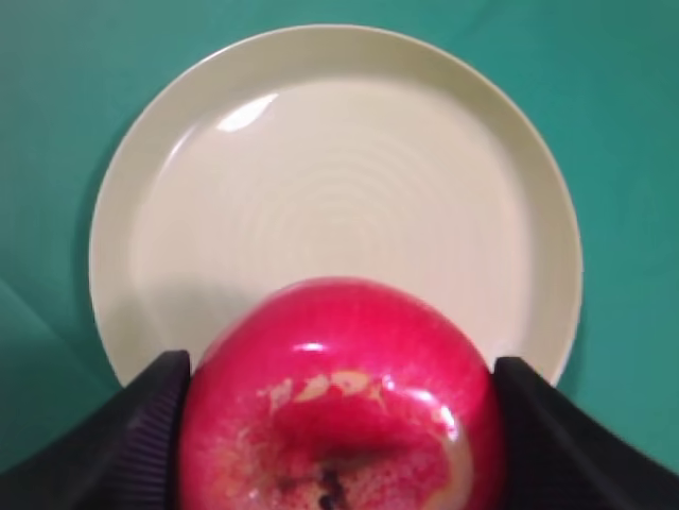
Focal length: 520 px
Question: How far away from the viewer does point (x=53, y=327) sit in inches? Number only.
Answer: 7.9

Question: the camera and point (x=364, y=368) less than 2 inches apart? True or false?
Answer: False.

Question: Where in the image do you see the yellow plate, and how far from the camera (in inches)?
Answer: (x=317, y=158), 8.5 inches

